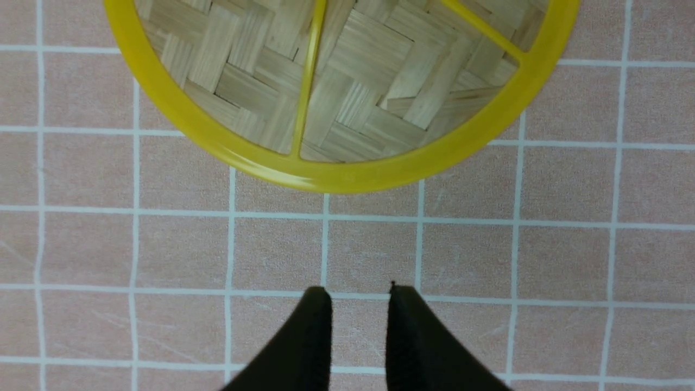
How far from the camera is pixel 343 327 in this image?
24.7cm

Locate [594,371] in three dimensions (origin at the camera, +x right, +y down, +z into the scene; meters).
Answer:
(0.124, 0.086, 0.250)

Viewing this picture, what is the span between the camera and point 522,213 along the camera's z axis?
24.4 centimetres

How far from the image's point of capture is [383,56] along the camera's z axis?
22.1cm

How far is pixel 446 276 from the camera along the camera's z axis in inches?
9.66

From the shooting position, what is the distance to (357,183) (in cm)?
22.9

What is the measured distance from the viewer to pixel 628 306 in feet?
0.814

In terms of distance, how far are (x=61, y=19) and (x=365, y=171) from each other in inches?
6.39

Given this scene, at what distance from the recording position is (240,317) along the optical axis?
0.246 metres

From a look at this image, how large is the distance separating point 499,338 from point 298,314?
17.8cm

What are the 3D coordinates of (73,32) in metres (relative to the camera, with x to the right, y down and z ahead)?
(-0.132, -0.081, 0.235)

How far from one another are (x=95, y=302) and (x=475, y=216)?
7.60 inches

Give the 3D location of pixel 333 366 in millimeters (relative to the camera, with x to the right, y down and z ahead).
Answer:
(-8, 83, 248)

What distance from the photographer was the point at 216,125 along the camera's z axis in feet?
0.733

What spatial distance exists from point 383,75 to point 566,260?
0.423 feet

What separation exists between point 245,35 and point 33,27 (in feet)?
0.351

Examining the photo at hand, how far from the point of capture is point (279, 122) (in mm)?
224

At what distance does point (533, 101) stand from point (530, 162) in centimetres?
3.0
